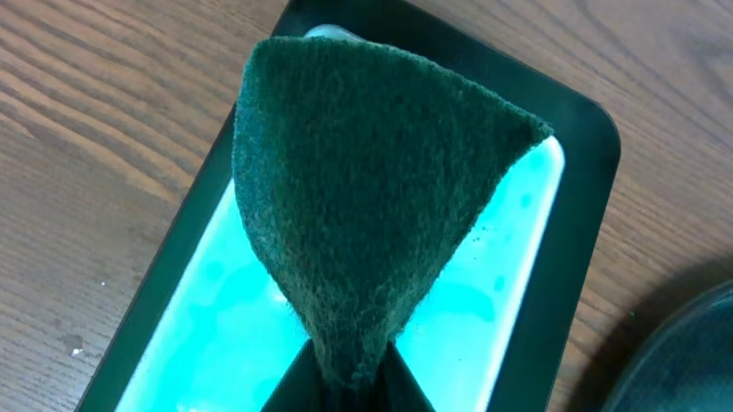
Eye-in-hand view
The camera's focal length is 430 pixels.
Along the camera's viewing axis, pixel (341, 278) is 7.6 centimetres out.
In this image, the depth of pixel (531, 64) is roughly 27.8 centimetres.
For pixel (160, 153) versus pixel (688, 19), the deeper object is pixel (688, 19).
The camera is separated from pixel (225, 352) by 20.7 centimetres.
